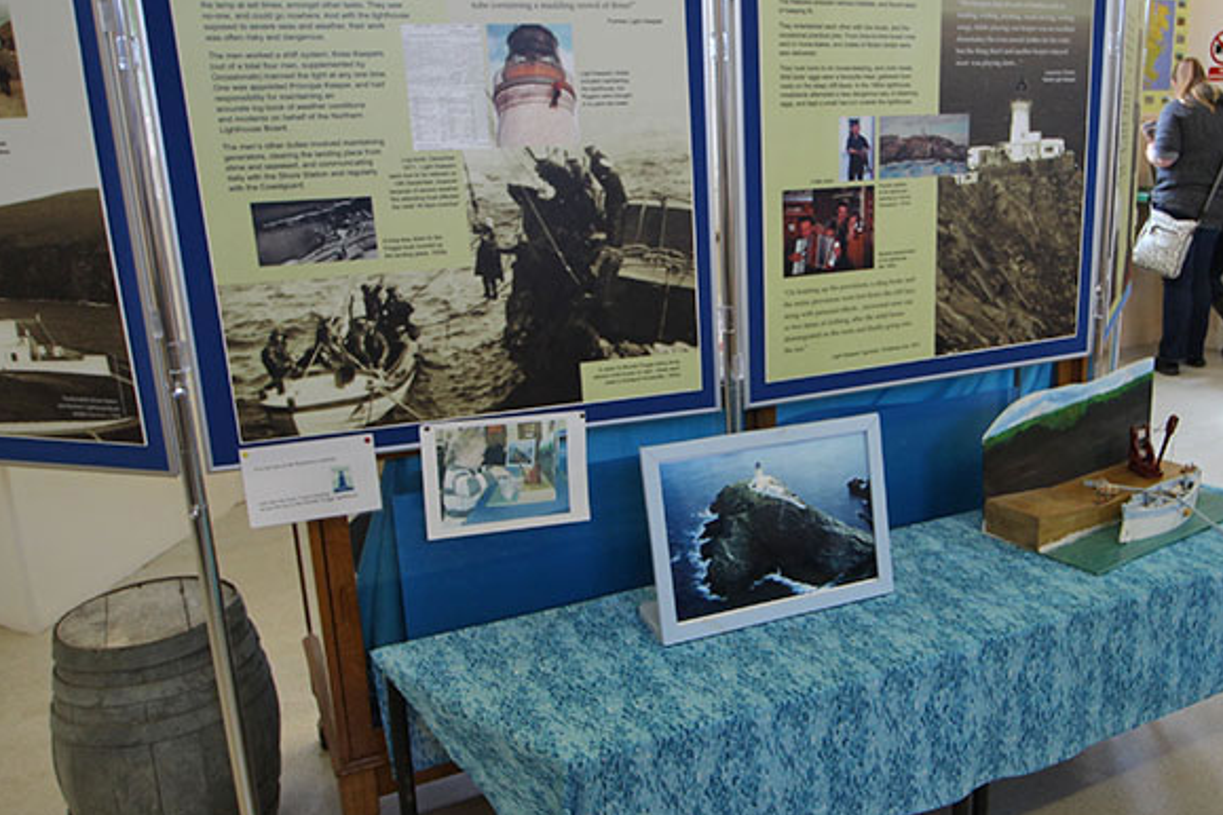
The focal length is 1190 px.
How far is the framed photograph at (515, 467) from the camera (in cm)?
215.2
